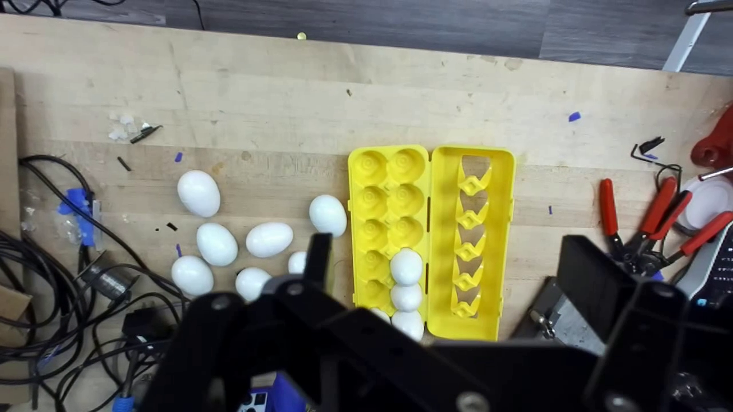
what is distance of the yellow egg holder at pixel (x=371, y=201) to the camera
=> It's 57.1 cm away.
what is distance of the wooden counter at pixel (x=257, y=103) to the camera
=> It's 51.4 cm away.
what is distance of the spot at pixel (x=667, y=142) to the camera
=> It's 59.3 cm away.
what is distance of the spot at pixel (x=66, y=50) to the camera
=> It's 47.2 cm away.
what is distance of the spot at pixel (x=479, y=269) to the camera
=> It's 60.3 cm away.
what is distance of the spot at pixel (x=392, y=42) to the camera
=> It's 138.1 cm away.
